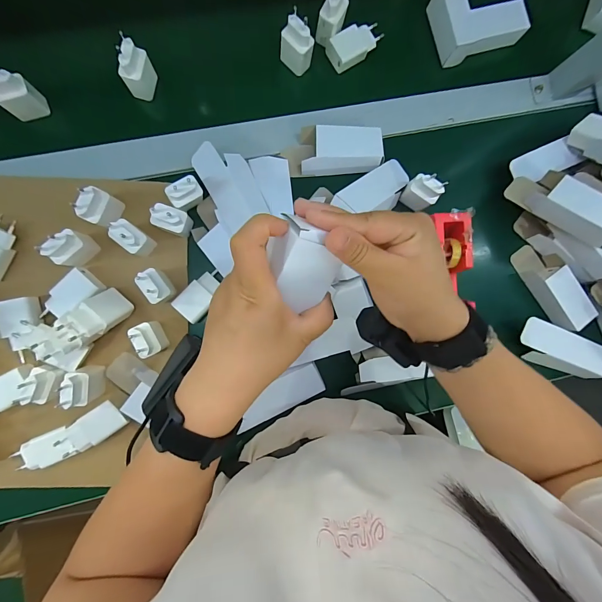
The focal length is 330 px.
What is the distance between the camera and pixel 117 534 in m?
0.244

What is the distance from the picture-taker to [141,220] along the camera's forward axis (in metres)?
0.436

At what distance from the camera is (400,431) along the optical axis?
360mm

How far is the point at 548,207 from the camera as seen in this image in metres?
0.427

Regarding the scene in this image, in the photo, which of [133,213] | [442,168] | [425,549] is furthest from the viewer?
[442,168]

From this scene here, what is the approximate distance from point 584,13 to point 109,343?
0.873m

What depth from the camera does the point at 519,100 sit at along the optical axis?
48.6 cm

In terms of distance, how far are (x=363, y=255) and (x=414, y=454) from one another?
0.149 m

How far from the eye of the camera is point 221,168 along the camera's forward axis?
0.412 m

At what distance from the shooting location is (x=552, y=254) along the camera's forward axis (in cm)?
47.5

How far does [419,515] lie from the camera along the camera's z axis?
0.174 m

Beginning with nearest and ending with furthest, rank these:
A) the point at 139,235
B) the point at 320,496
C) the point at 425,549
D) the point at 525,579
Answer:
1. the point at 525,579
2. the point at 425,549
3. the point at 320,496
4. the point at 139,235

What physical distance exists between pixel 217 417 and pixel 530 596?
17.7cm

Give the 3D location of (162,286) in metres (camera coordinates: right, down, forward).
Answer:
(-0.166, -0.017, 0.392)

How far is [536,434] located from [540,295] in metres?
0.308

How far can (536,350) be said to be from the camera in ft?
1.527

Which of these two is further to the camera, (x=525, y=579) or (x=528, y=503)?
(x=528, y=503)

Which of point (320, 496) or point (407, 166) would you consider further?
point (407, 166)

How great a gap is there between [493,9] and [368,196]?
34.0 centimetres

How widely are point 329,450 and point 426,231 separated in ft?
0.594

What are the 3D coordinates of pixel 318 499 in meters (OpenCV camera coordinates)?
(0.011, 0.122, 0.201)

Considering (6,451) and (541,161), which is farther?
(541,161)

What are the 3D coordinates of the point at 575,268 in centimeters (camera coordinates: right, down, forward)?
(39.1, -4.7, 46.7)
